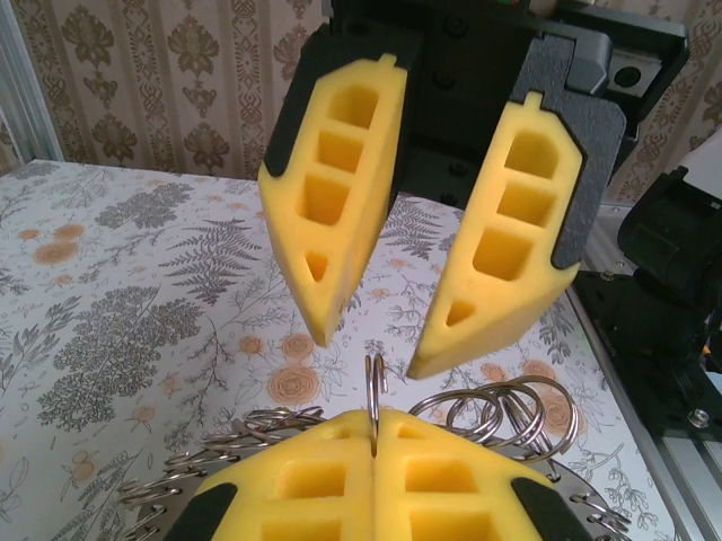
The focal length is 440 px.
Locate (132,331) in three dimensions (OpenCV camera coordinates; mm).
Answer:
(-196, 51, 369)

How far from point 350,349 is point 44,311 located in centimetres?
26.9

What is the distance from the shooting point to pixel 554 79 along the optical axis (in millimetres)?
100

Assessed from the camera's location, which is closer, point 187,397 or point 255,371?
point 187,397

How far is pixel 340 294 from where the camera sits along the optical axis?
9.7 cm

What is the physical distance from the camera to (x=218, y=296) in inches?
16.29

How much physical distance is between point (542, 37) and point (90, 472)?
324mm

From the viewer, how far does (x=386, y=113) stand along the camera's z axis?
10.0cm

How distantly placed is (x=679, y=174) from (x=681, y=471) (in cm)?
21.1

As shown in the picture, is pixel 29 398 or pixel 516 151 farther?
pixel 29 398

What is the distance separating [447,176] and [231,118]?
1.835 feet

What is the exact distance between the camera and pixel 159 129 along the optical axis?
646 millimetres

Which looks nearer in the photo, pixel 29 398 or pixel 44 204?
pixel 29 398

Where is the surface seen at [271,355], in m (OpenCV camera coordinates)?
(-0.076, 0.069, 0.359)

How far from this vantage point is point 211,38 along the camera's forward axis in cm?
56.7

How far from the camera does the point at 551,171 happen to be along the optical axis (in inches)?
3.82

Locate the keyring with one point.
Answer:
(375, 397)

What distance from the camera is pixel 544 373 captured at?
36.5cm
